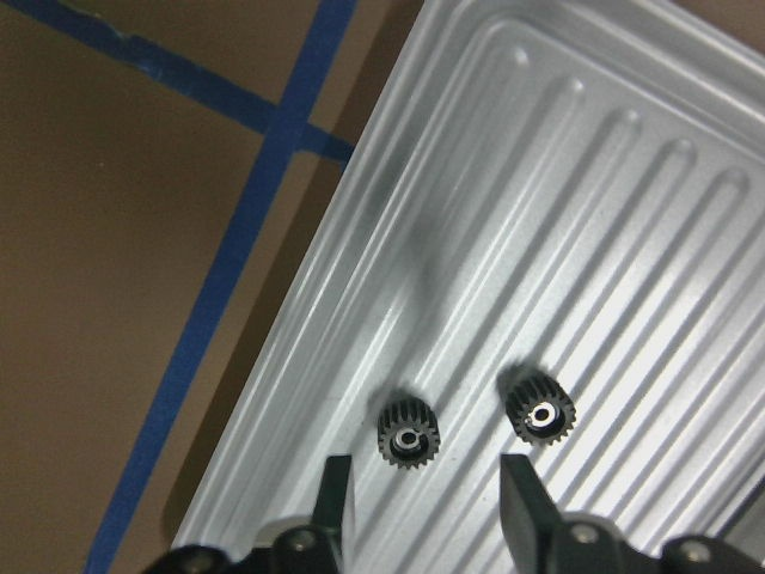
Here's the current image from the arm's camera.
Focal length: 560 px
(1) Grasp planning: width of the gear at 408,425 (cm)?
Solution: Close to 2.1 cm.
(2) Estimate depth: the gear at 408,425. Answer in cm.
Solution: It's roughly 18.5 cm from the lens.
